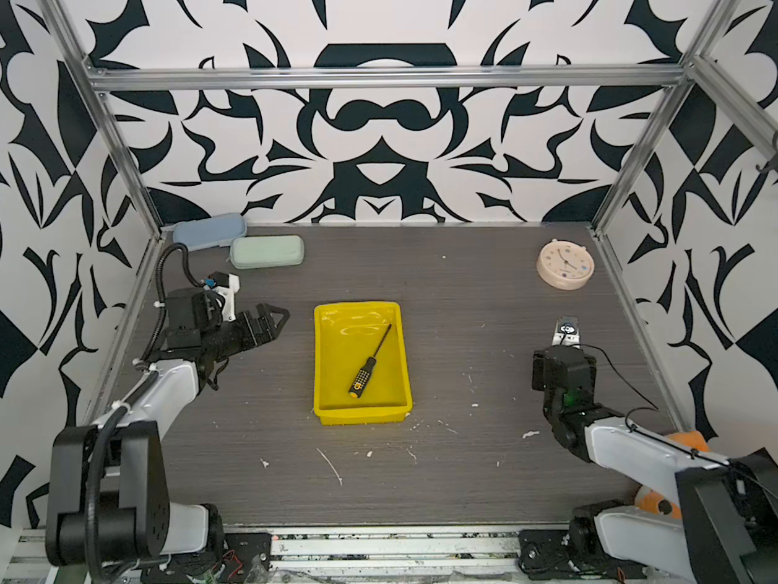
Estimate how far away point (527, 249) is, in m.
1.146
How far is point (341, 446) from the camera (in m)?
0.877
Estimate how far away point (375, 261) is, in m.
1.144
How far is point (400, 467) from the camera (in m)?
0.855
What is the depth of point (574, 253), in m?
1.143
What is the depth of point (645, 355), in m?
1.029
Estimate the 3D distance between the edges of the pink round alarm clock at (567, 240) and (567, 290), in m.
0.134
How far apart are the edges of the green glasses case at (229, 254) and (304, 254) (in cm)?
18.2
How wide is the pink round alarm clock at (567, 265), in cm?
14.0
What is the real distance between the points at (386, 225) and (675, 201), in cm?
65.2
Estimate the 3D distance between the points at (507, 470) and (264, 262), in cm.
69.0
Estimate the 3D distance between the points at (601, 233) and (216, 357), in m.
1.063
